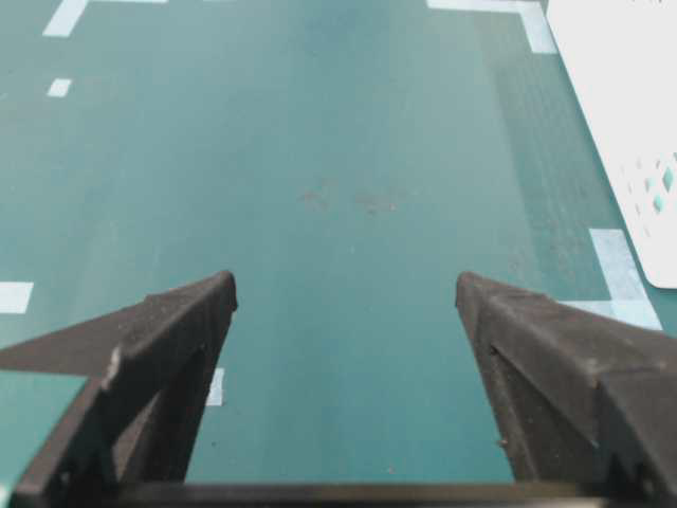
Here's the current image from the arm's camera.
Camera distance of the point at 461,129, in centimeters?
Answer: 41.5
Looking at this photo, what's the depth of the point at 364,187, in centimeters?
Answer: 37.6
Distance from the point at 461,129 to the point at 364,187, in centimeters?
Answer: 8.2
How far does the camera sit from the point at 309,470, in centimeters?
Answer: 26.6
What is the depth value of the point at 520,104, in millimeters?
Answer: 436
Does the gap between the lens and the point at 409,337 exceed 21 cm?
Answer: Yes
